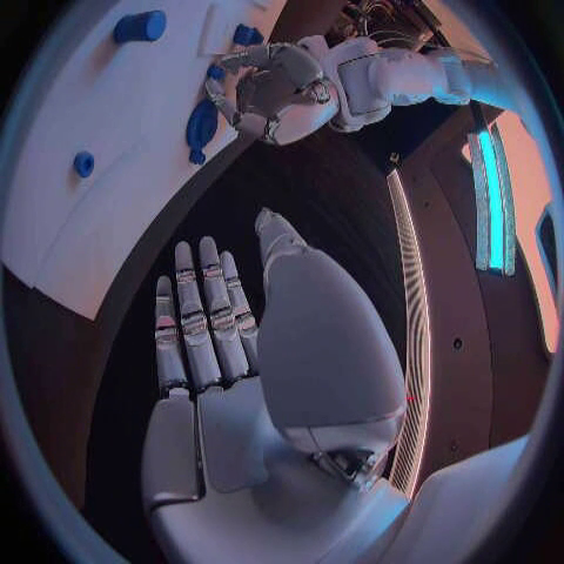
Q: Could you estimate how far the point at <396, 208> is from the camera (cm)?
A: It's 213.9 cm away.
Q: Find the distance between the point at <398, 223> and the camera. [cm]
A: The point at <398, 223> sits about 204.1 cm away.
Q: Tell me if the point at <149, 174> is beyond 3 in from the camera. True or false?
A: True
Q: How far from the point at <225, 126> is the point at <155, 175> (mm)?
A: Best guess: 160 mm.
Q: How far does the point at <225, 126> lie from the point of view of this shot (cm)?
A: Approximately 23.1 cm.
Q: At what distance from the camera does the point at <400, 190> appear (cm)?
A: That's 216.5 cm.
